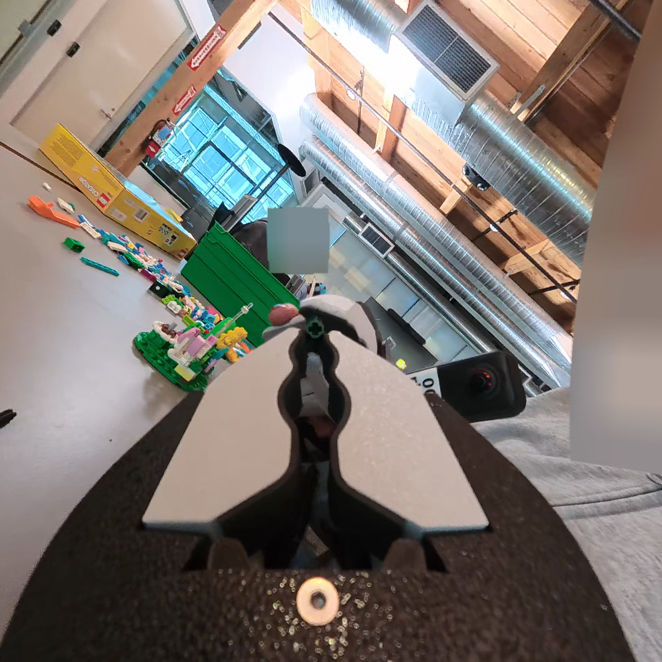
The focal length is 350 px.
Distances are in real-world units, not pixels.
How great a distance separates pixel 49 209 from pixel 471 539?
48.3cm

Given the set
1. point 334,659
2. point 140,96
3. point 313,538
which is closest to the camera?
point 334,659

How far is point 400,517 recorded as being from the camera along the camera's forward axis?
6.2 cm

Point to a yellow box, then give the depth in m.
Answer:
(110, 192), 0.614 m

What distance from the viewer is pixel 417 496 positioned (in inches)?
2.61

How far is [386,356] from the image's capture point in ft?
0.819

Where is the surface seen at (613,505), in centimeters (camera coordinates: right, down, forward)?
(14.0, 8.8, 17.3)

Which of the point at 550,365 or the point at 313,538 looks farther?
the point at 550,365

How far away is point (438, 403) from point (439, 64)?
3.120 meters

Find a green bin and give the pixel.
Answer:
(231, 277)

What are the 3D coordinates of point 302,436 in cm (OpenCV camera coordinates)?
(-1.8, 6.8, 21.1)

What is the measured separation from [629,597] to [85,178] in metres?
0.826

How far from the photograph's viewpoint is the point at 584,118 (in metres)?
2.989

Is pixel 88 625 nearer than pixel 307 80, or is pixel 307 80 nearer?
pixel 88 625

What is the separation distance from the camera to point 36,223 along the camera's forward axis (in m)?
0.342

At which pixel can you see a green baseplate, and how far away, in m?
(157, 349), 0.296 m

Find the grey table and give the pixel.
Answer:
(11, 327)

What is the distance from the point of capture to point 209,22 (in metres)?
4.676

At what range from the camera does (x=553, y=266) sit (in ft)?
14.481

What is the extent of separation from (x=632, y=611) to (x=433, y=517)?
0.434ft

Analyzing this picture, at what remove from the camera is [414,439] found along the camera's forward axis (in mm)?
80
